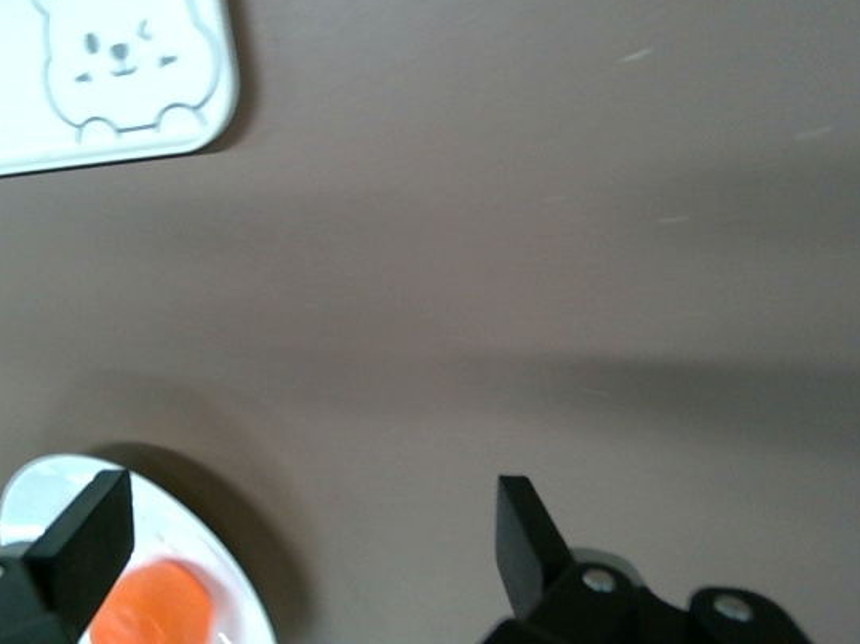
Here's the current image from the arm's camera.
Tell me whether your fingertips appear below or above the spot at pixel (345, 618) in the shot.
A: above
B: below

A

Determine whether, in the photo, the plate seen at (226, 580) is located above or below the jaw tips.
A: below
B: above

A

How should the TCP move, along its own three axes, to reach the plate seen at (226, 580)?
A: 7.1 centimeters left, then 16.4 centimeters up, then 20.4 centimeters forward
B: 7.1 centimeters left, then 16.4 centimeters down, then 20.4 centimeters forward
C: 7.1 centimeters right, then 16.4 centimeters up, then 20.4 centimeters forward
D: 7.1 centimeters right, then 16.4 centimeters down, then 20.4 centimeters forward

B

